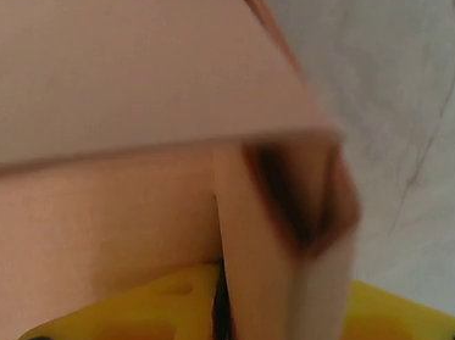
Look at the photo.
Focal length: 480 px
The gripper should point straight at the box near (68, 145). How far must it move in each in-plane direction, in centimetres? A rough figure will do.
left 2 centimetres, up 5 centimetres
